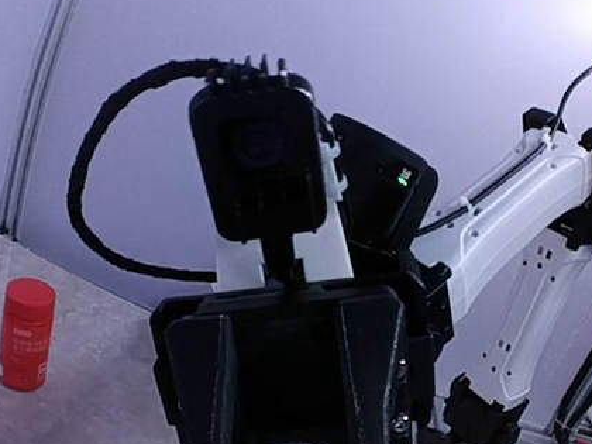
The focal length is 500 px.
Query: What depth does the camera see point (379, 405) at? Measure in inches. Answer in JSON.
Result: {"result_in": 4.7}
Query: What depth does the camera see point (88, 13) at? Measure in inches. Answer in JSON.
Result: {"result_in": 27.9}
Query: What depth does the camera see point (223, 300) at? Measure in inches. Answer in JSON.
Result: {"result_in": 6.7}
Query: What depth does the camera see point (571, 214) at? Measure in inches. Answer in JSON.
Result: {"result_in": 15.1}
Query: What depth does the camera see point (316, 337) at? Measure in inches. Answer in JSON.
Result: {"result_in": 6.2}
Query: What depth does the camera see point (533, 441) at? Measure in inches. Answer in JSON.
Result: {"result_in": 26.9}
